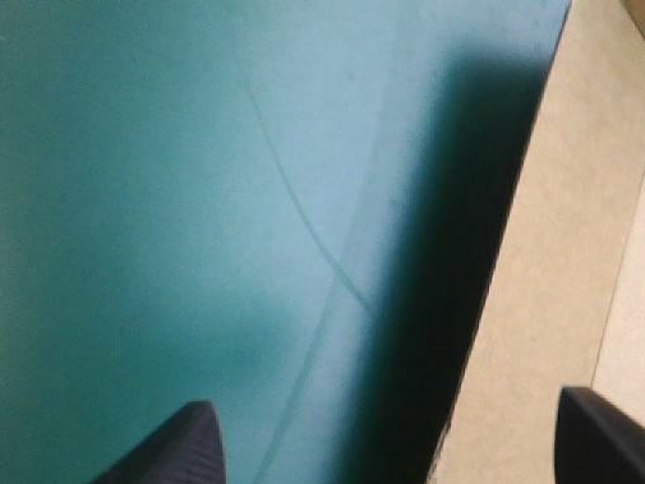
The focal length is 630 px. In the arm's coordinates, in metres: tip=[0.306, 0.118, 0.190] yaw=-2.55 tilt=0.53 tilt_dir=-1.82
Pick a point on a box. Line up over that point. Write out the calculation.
Box: pixel (643, 286)
Where the gripper would land: (250, 358)
Offset right in the image ≈ 0.192 m
Offset up in the image ≈ 0.019 m
Image right, in the arm's axes = (cos(yaw), sin(yaw)) = (cos(-2.55), sin(-2.55)) = (-0.830, -0.558)
Image up, in the arm's axes = (-sin(yaw), cos(yaw)) = (0.558, -0.830)
Move = offset right * image right + offset up * image up = 0.192 * (-0.830, -0.558) + 0.019 * (0.558, -0.830) = (-0.149, -0.123) m
Goal = tip + move = (0.306, 0.118) + (-0.149, -0.123) = (0.157, -0.005) m
Length of the move = sqrt((-0.149)^2 + (-0.123)^2) = 0.193 m
Lined up already (within 0.02 m)? 0.193 >= 0.02, so no
